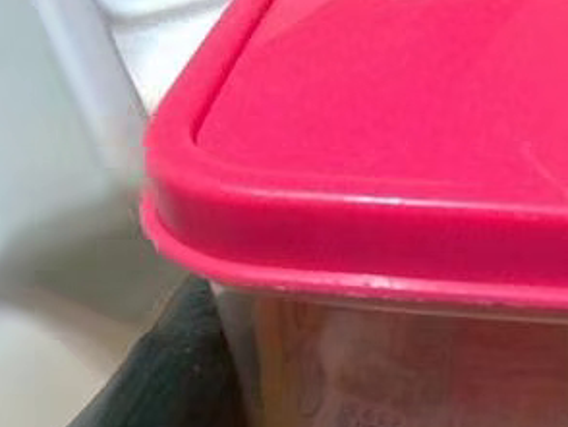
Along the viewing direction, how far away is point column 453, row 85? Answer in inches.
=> 2.8 inches.
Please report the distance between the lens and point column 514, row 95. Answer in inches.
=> 2.7 inches.
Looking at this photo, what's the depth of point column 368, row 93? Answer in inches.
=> 2.8 inches.
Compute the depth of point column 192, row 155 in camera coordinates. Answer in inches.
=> 2.5 inches.
